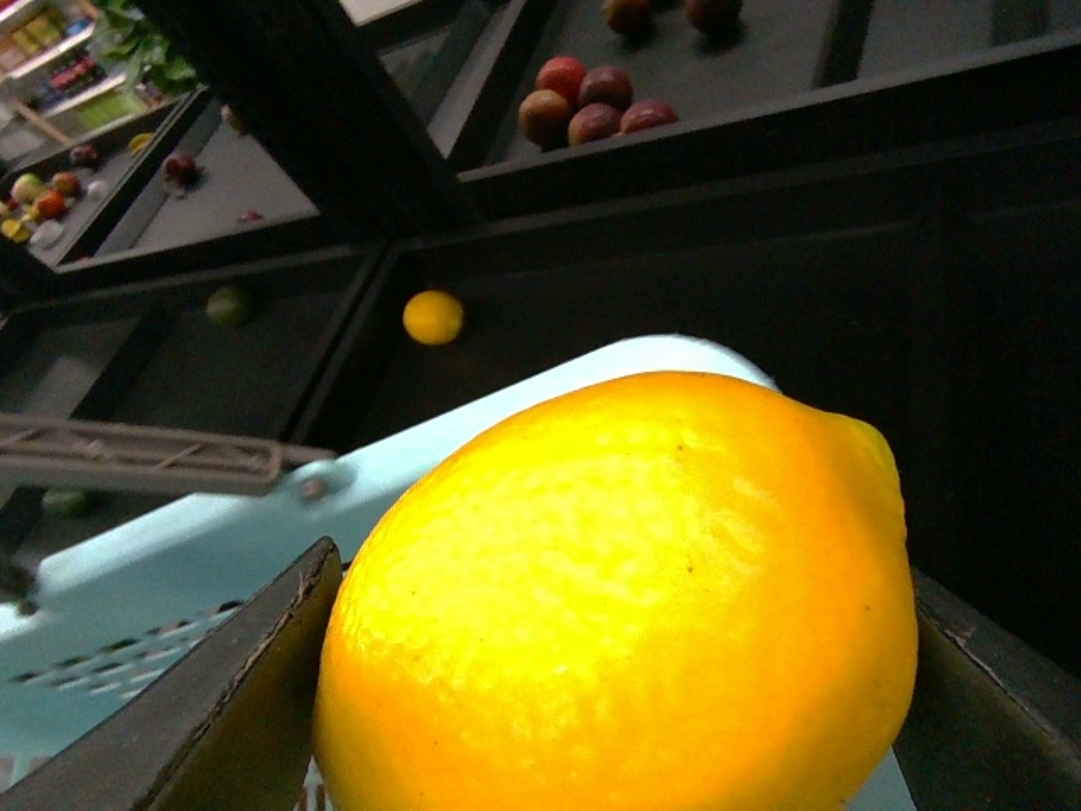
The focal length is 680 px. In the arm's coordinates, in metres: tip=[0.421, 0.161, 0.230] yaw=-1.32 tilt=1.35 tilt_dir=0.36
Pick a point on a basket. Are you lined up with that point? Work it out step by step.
Basket: at (201, 541)
Where the gripper would land, going straight down: (593, 564)
Offset right in the picture ≈ -0.131 m
Offset up in the picture ≈ 0.058 m
Picture right, in the arm's axes = (cos(yaw), sin(yaw)) = (cos(-1.32), sin(-1.32)) = (0.248, -0.969)
Picture up, in the arm's axes = (-sin(yaw), cos(yaw)) = (0.969, 0.248)
Move = offset right × picture right + offset up × picture up = -0.131 × (0.248, -0.969) + 0.058 × (0.969, 0.248) = (0.024, 0.141) m
New position = tip + move = (0.421, 0.161) + (0.024, 0.141) = (0.445, 0.302) m
Distance to move = √(0.024² + 0.141²) = 0.143 m
Lined up (within 0.02 m)? 0.143 ≥ 0.02, so no
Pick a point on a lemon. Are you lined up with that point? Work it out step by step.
Lemon: at (607, 625)
Where the gripper would land, going straight down: (593, 564)
Offset right in the picture ≈ 0.009 m
Offset up in the picture ≈ -0.024 m
Picture right, in the arm's axes = (cos(yaw), sin(yaw)) = (cos(-1.32), sin(-1.32)) = (0.248, -0.969)
Picture up, in the arm's axes = (-sin(yaw), cos(yaw)) = (0.969, 0.248)
Move = offset right × picture right + offset up × picture up = 0.009 × (0.248, -0.969) + (-0.024) × (0.969, 0.248) = (-0.021, -0.015) m
New position = tip + move = (0.421, 0.161) + (-0.021, -0.015) = (0.400, 0.146) m
Distance to move = √((-0.021)² + (-0.015)²) = 0.026 m
Lined up (within 0.02 m)? 0.026 ≥ 0.02, so no
